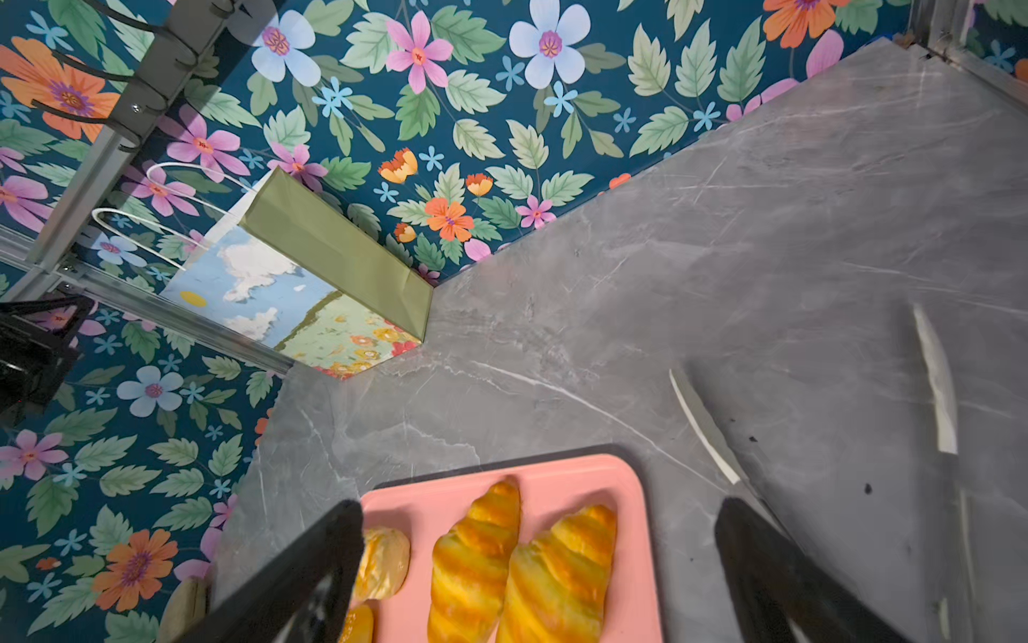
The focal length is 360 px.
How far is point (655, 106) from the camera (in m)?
0.448
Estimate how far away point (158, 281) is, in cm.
66.3
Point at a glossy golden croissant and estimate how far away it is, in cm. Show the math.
Position in the image: (558, 577)
Opposite edges: (509, 568), (608, 583)
Size in the image = √((608 − 509)² + (583 − 568)²) = 100 px
Real size ≈ 7.2 cm
Depth = focal length × real size / size in the image = 360 × 7.2 / 100 = 25.9 cm
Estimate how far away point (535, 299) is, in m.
0.478
